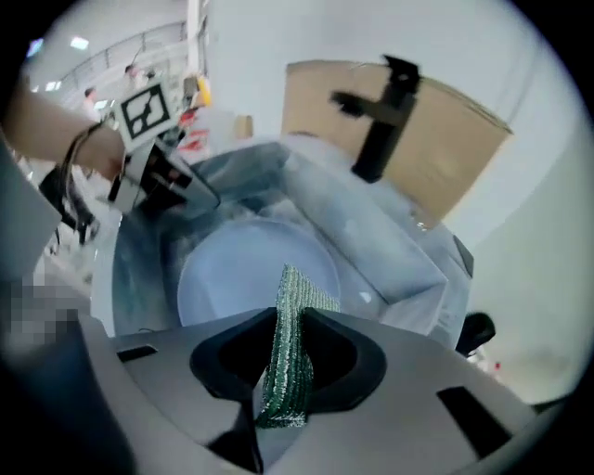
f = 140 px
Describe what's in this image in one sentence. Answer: A wrist camera view of a gripper holding a textured strip over a pale blue-grey bin with a round, flat item inside, with a cardboard panel behind it and a black-and-white marker to the left.
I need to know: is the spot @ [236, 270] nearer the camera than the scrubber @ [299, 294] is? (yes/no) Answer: no
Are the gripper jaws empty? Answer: No, they're holding something.
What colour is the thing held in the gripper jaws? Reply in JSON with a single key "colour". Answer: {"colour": "green"}
